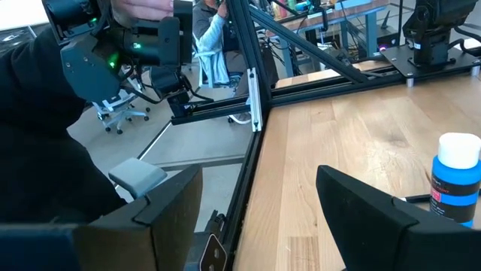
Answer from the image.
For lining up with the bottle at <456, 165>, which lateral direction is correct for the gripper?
right

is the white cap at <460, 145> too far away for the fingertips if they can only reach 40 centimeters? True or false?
False.

